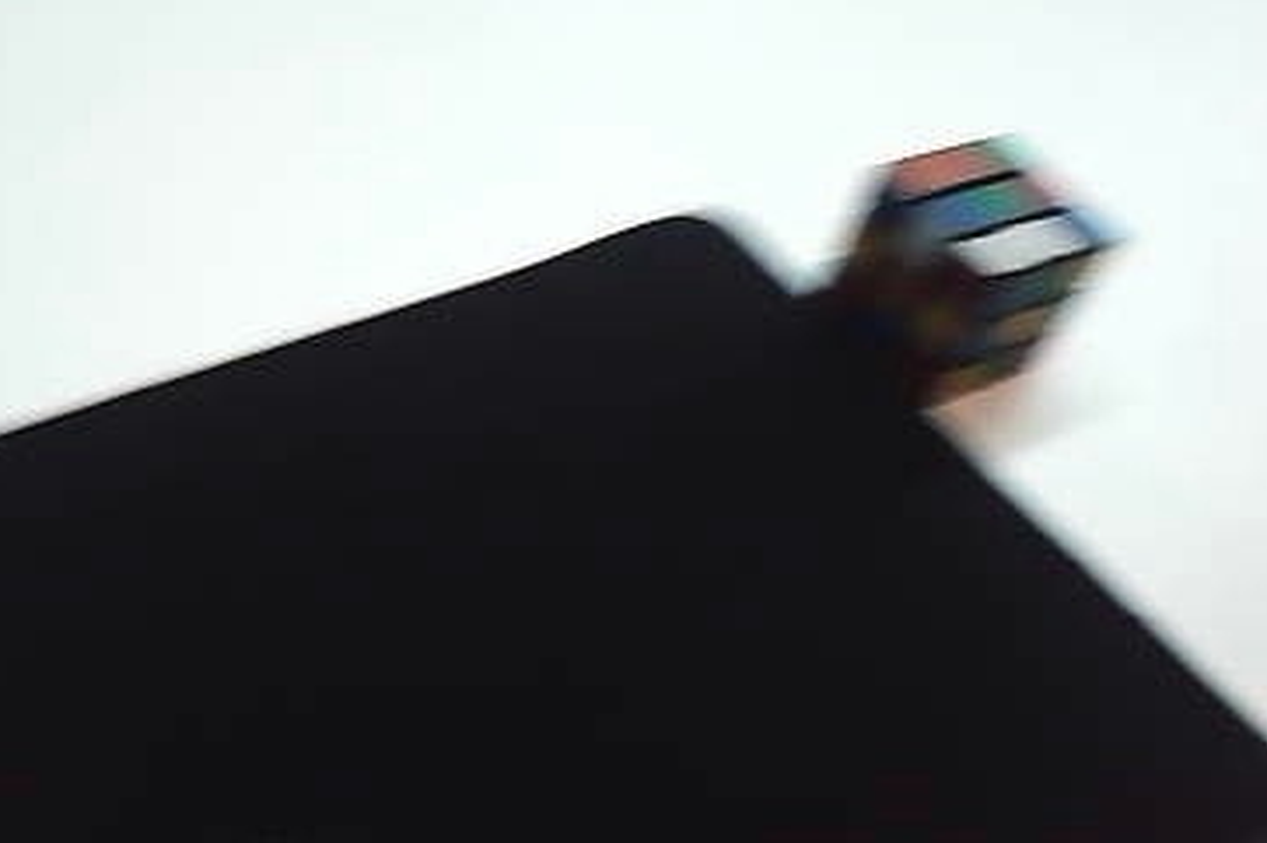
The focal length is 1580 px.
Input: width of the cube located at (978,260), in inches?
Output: My estimate is 3.0 in.
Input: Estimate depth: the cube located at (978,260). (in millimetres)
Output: It's 482 mm away.
